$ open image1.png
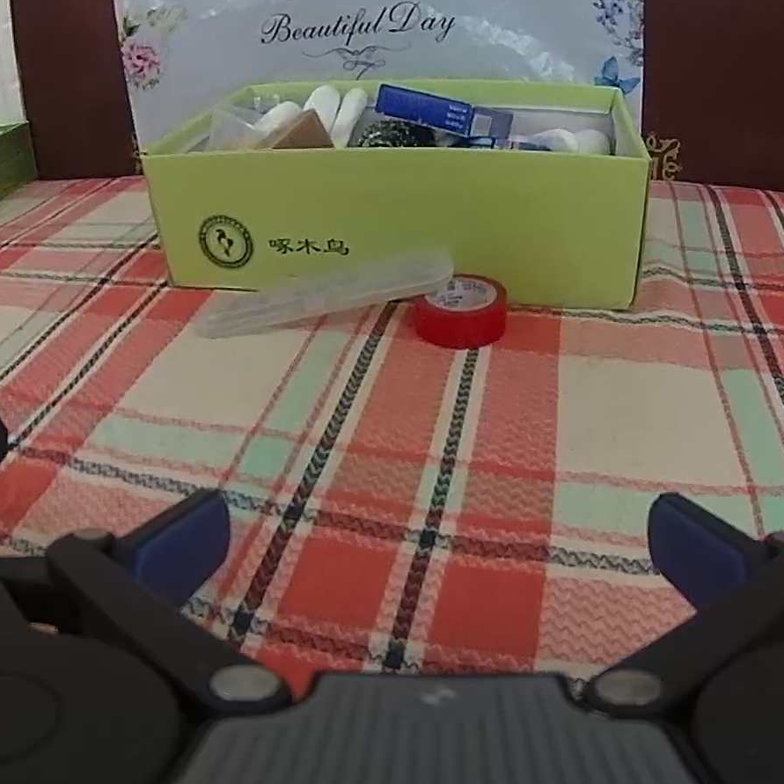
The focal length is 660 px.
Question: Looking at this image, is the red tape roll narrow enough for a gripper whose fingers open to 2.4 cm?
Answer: no

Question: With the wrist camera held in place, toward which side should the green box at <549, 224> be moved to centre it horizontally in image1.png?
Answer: left

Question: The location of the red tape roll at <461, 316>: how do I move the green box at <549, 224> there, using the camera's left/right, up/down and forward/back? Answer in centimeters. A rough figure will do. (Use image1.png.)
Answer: left 4, down 5, back 1

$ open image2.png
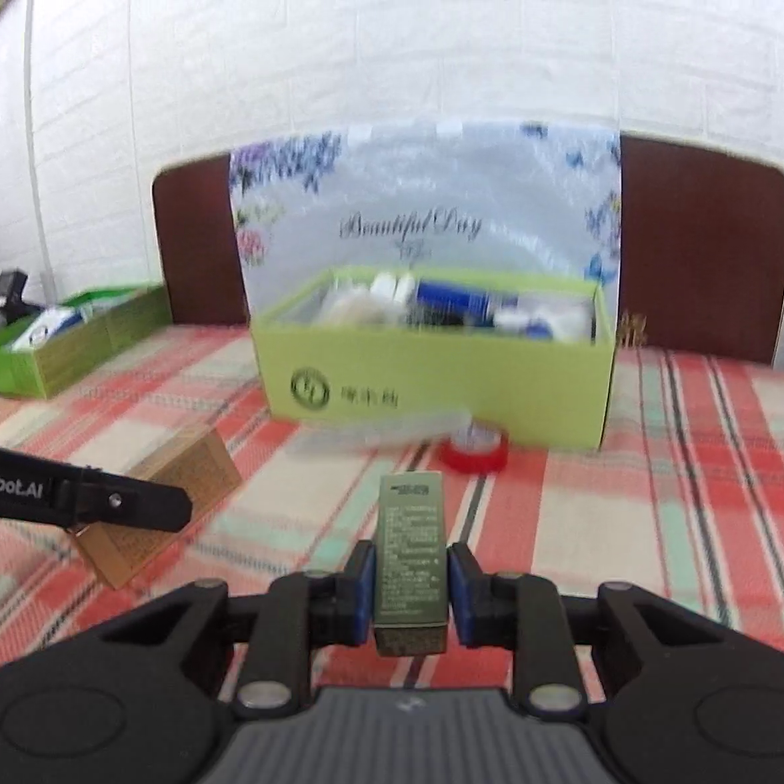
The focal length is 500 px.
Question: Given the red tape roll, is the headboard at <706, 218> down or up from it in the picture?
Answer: up

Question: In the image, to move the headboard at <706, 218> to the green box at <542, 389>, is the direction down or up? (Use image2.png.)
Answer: down

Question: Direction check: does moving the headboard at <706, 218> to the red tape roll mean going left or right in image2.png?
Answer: left

